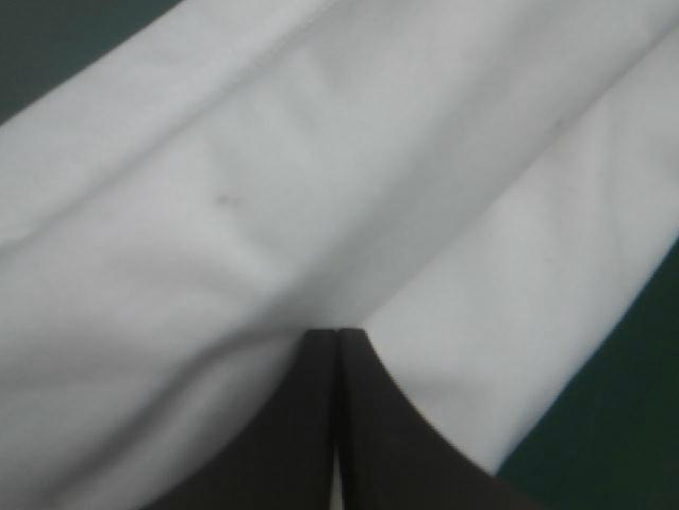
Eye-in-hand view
The picture puts the spot at pixel (67, 225) at a depth of 10.4 cm.
Looking through the camera, the spot at pixel (17, 296) is about 9.9 cm away.
The camera sees the white T-shirt at (265, 180) at a depth of 11.6 cm.
distance from the white T-shirt at (265, 180) to the spot at pixel (42, 69) is roughly 5.2 cm
